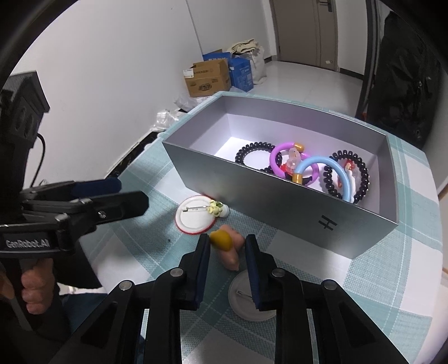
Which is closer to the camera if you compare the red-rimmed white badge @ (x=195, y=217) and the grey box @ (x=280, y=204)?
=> The grey box is closer to the camera.
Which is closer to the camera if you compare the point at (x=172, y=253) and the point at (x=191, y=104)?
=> The point at (x=172, y=253) is closer to the camera.
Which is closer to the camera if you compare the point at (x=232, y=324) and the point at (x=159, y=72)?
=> The point at (x=232, y=324) is closer to the camera.
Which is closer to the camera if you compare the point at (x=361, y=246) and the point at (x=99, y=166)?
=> The point at (x=361, y=246) is closer to the camera.
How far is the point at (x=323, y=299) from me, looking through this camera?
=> 5.6 cm or so.
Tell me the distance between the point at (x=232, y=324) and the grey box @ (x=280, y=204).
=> Estimated: 9.4 cm.
